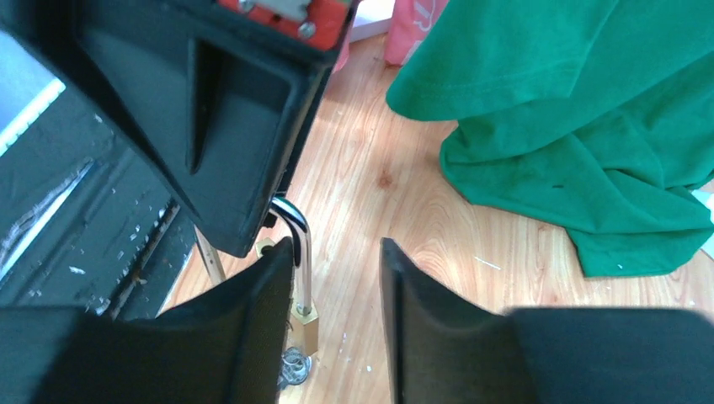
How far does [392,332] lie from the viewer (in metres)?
0.09

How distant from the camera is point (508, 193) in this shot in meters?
0.31

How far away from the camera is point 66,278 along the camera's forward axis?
8.95 inches

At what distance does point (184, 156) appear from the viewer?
99 mm

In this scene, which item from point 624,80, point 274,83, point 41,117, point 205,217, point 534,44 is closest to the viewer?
point 274,83

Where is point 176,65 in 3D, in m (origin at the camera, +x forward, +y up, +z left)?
(0.080, 0.030, 0.039)

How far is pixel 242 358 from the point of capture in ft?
0.24

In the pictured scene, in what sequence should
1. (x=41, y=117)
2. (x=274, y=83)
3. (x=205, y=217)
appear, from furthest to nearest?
(x=41, y=117) → (x=205, y=217) → (x=274, y=83)

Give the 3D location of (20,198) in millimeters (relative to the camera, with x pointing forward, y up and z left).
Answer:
(239, 1, 222)

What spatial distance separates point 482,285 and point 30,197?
1.065 ft

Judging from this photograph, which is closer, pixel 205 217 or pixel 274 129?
pixel 274 129

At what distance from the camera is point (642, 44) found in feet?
0.74

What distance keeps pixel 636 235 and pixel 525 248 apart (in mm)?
104

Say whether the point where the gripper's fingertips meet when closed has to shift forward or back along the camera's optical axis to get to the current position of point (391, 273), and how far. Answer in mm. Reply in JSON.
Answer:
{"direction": "back", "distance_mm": 46}

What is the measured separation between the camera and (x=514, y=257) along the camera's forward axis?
29.3 cm

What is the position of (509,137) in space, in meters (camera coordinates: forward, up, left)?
(0.284, 0.049, -0.123)

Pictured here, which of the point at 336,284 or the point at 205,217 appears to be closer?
the point at 205,217

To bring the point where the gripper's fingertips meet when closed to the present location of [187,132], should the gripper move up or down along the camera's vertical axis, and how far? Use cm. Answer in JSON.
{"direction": "up", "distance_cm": 3.6}

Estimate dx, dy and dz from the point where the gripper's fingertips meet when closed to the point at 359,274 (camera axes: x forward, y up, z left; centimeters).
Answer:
(11.4, -3.5, -1.0)

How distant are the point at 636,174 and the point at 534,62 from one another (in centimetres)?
21.9

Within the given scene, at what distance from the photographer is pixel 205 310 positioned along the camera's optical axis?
0.242ft

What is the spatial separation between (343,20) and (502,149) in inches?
10.18

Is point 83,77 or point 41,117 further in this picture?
point 41,117

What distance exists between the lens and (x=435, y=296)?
0.281 ft

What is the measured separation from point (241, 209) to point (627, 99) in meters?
0.28

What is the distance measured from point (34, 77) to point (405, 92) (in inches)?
11.62

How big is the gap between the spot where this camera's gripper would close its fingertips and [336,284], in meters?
0.12
